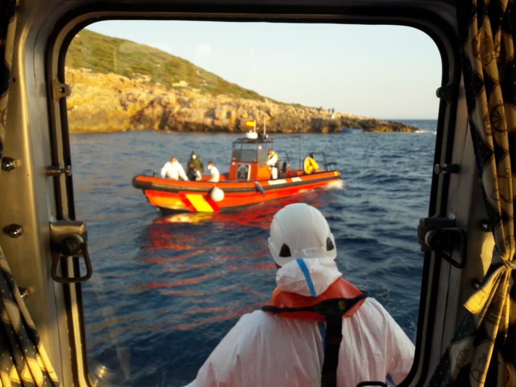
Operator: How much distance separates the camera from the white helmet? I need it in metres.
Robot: roughly 2.29 m
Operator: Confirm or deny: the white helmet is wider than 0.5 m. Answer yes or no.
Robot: no
